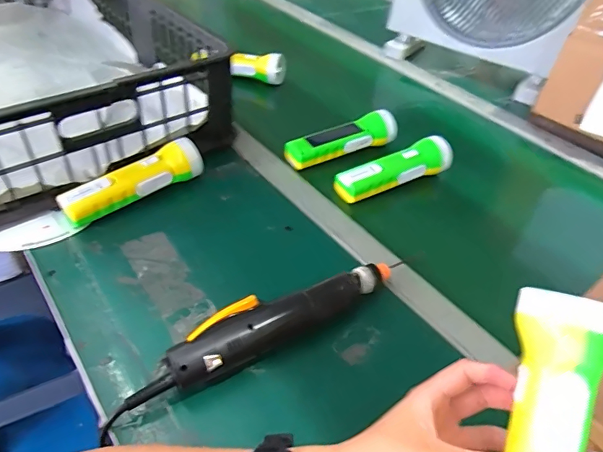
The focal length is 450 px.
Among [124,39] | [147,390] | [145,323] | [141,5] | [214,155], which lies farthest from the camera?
[124,39]

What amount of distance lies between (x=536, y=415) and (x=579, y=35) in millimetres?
679

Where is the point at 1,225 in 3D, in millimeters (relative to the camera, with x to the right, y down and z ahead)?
(-344, -1, 522)

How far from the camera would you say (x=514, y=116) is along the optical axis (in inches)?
33.61

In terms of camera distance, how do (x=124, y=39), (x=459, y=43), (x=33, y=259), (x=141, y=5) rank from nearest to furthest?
(x=33, y=259), (x=141, y=5), (x=124, y=39), (x=459, y=43)

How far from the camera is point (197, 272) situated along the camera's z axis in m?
0.499

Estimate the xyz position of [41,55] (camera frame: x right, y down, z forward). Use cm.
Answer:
(-47.6, -31.2, 83.0)

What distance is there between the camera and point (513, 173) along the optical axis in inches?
32.36

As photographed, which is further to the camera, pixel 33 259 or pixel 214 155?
pixel 214 155

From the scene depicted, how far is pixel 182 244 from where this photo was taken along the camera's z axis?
1.722 ft

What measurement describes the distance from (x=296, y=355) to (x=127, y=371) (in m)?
0.154

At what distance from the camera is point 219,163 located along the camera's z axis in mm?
651

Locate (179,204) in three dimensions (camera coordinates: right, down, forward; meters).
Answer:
(-0.157, -0.027, 0.583)

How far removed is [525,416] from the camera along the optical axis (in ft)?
0.819

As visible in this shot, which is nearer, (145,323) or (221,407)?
(221,407)

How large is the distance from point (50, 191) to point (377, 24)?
0.988m

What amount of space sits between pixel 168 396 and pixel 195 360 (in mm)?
45

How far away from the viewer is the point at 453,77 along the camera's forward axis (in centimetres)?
97.3

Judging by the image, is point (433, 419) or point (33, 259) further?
point (33, 259)

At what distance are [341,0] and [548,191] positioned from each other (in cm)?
87.0

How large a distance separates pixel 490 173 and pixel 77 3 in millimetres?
873

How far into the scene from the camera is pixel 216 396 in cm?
40.4

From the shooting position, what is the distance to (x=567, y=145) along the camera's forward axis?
2.526 ft
